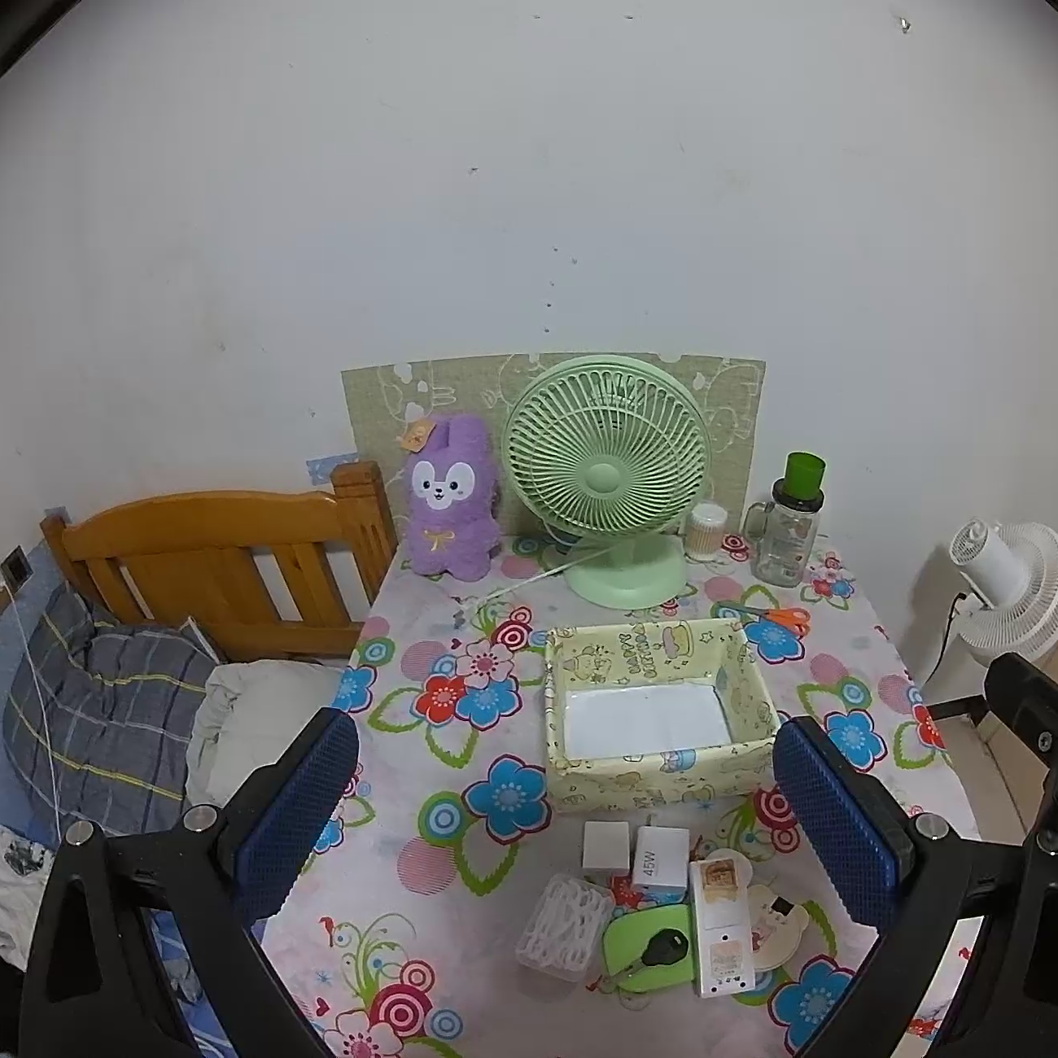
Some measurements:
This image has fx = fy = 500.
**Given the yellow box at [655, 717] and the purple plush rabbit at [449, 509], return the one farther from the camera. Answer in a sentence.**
Out of the yellow box at [655, 717] and the purple plush rabbit at [449, 509], the one further from the camera is the purple plush rabbit.

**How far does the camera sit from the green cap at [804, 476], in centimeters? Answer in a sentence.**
Seen from the camera, the green cap at [804, 476] lies at a depth of 57.3 cm.

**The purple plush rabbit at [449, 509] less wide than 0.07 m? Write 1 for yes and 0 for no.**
0

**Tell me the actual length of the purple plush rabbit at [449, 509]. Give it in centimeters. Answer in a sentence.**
The estimate for the length of the purple plush rabbit at [449, 509] is 22.8 cm.

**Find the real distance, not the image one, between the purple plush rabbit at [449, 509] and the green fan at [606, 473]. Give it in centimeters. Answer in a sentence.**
The actual distance between the purple plush rabbit at [449, 509] and the green fan at [606, 473] is close to 25.4 cm.

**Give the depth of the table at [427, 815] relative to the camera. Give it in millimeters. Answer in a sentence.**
Along the camera's viewing axis, the table at [427, 815] is 423 mm out.

